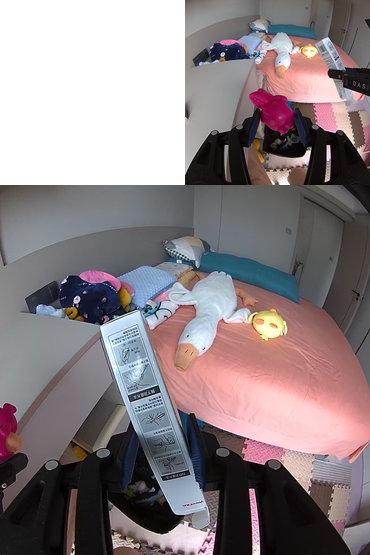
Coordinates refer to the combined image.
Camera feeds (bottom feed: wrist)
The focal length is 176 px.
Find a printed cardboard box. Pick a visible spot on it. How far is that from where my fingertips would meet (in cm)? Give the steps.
Where the fingertips would meet: pixel (164, 424), depth ~ 12.9 cm
Printed cardboard box: pixel (146, 410), depth ~ 9.6 cm
Ahead = object depth - fingertip depth = 9.6 - 12.9 = -3.3 cm
Right of the fingertips ~ -1.0 cm
Down from the fingertips ~ -1.8 cm
Total distance = sqrt(ahead**2 + right**2 + down**2) = sqrt((-3.3)**2 + (-1.0)**2 + (-1.8)**2) = 3.9 cm
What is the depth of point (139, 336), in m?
0.094
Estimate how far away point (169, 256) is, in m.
1.563
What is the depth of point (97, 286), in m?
0.570
